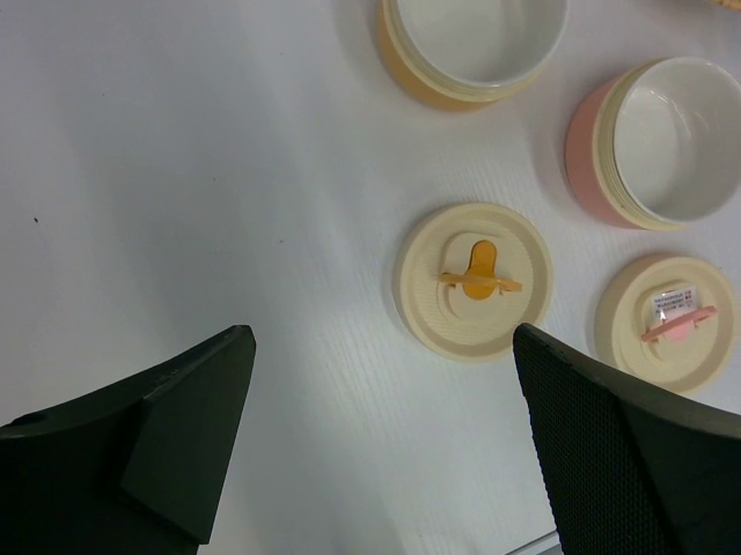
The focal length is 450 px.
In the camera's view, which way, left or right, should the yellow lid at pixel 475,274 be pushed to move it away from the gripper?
right

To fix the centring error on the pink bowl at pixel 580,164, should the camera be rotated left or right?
right

